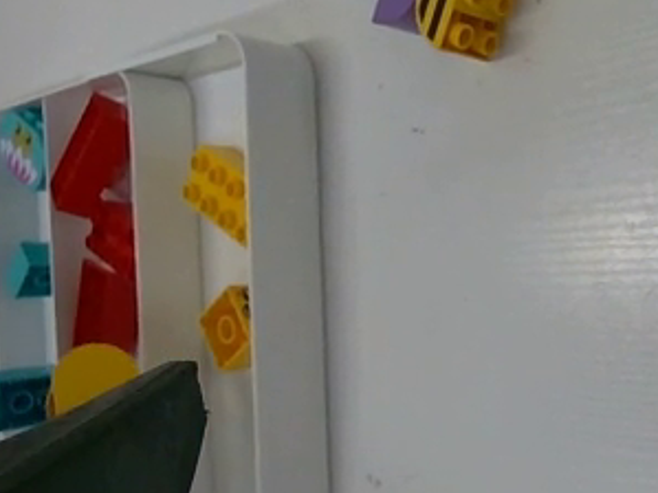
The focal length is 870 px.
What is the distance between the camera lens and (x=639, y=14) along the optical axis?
0.297m

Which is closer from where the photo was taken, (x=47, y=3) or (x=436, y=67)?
(x=436, y=67)

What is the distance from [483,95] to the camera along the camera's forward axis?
0.349m

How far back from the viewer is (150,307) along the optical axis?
46.6 cm

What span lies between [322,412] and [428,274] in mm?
91

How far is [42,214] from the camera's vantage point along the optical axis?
0.617 metres

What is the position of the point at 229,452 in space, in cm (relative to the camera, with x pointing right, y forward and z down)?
(-5.1, 47.1, 11.0)

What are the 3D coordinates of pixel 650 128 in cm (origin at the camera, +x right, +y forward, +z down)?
(11.4, 29.4, -4.2)

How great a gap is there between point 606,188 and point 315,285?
156mm

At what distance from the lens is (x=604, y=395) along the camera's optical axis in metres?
0.309

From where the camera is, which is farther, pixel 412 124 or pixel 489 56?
pixel 412 124

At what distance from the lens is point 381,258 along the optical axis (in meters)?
0.392

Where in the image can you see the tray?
[282, 304]

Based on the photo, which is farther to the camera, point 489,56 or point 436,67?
point 436,67

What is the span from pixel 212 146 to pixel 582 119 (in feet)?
0.680

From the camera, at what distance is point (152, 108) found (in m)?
0.473

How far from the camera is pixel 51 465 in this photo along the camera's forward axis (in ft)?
0.343

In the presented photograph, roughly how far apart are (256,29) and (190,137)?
0.233 ft
